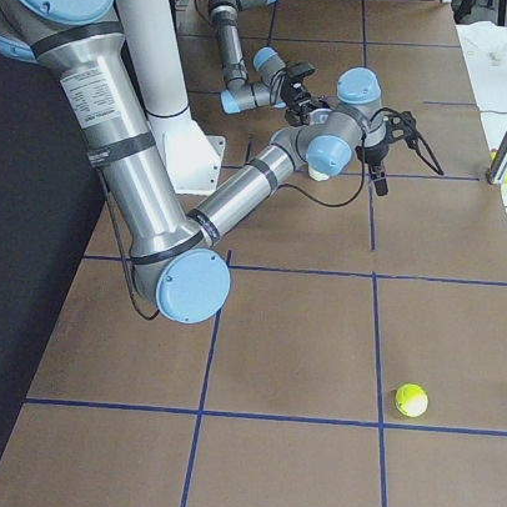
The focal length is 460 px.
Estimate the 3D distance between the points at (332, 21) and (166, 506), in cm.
200.6
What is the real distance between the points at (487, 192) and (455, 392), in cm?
67.9
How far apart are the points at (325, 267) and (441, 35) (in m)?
1.357
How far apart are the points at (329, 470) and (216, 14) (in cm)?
143.7
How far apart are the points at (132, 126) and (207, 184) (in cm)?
82.2
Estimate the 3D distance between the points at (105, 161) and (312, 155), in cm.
37.8
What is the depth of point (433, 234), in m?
1.322
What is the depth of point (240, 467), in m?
0.955
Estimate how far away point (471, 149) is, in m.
1.539
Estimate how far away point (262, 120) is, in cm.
162.6
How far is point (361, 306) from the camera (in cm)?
118.2
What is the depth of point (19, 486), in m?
0.934
